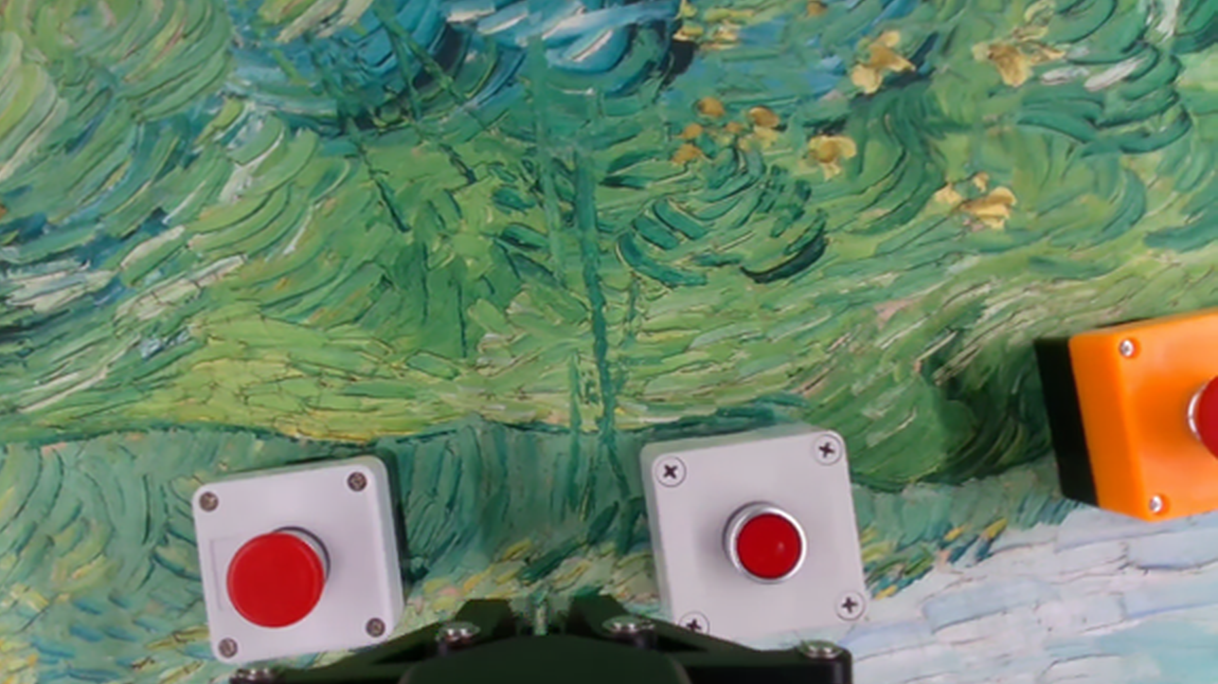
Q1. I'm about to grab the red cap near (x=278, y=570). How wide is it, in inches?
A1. ~1.4 inches

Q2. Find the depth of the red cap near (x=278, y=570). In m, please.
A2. ~0.348 metres

